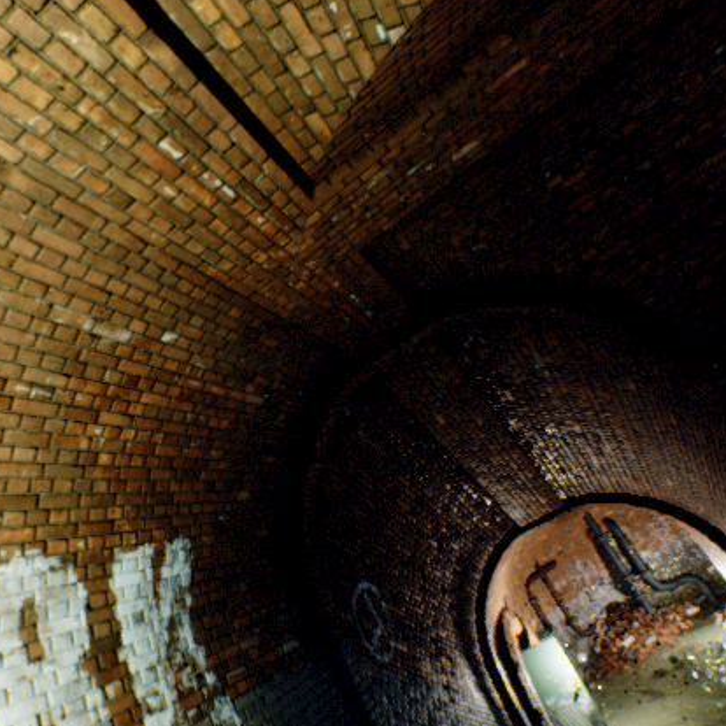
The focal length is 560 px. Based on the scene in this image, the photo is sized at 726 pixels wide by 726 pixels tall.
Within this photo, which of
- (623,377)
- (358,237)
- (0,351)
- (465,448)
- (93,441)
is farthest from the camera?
(465,448)

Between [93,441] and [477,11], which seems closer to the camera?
[477,11]

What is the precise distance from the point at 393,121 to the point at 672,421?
17.3 feet

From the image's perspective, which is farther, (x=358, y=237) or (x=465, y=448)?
(x=465, y=448)

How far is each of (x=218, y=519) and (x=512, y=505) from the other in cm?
588

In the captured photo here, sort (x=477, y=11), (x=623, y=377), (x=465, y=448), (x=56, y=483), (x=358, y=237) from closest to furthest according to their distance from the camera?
1. (x=477, y=11)
2. (x=56, y=483)
3. (x=358, y=237)
4. (x=623, y=377)
5. (x=465, y=448)

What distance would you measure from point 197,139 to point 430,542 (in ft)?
23.9

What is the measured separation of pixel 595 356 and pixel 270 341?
3733 millimetres

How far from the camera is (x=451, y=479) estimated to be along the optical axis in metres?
8.38

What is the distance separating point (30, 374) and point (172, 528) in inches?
71.4

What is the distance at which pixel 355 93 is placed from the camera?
2934 millimetres

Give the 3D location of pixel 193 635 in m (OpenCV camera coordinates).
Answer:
(-1.31, 2.11, 4.10)

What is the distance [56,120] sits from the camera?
2260mm

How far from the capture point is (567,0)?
3.26 m

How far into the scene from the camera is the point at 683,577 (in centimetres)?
1698

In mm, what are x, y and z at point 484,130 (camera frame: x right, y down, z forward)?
(770, -1491, 3838)

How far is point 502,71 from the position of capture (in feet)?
11.3

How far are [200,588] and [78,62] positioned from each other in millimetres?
3771

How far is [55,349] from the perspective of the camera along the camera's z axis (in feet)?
10.2

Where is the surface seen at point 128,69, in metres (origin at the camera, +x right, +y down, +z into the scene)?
(-0.94, -1.17, 2.26)

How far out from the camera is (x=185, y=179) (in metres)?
2.86

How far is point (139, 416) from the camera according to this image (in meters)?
3.86

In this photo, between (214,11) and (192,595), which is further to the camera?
(192,595)
